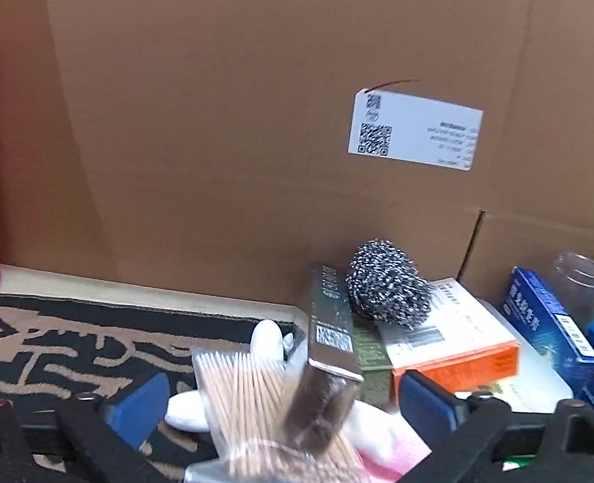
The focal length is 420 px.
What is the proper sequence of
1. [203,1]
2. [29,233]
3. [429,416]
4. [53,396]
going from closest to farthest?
[429,416] → [53,396] → [203,1] → [29,233]

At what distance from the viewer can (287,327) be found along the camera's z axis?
0.266 m

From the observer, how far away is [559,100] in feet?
0.726

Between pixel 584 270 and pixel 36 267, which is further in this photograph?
pixel 36 267

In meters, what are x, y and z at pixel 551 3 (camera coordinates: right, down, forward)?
(0.156, -0.149, 0.192)

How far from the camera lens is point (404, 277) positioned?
208 mm

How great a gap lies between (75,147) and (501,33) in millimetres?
266

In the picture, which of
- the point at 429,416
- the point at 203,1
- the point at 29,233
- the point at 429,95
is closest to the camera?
the point at 429,416

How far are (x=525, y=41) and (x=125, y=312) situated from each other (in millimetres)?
301

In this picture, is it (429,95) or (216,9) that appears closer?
(216,9)

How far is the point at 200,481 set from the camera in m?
0.132

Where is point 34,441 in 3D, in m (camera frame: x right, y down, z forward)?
(-0.057, 0.043, 0.071)

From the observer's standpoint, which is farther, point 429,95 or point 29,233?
point 29,233

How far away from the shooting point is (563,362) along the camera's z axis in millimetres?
197

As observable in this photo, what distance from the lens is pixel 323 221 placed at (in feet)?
0.854

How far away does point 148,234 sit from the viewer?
26.3cm

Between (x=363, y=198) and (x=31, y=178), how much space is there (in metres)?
0.220

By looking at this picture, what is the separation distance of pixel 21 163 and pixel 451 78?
0.907ft

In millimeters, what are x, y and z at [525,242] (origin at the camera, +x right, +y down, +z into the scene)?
(163, -2, 269)

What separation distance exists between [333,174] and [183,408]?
0.154 m

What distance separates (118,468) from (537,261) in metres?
0.302

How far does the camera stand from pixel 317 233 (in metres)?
0.264

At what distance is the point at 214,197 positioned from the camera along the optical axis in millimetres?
252
